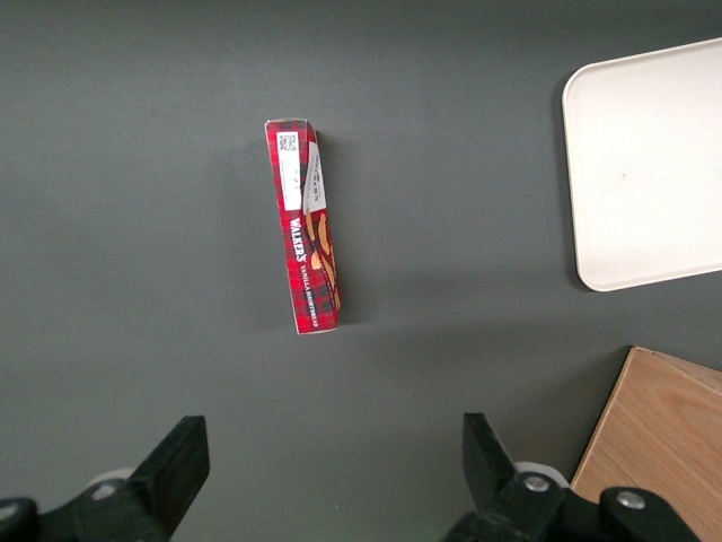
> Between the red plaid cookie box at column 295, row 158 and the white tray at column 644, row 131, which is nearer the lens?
the red plaid cookie box
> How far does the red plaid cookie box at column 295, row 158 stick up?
about 102 millimeters
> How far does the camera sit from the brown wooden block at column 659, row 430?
about 485 millimeters
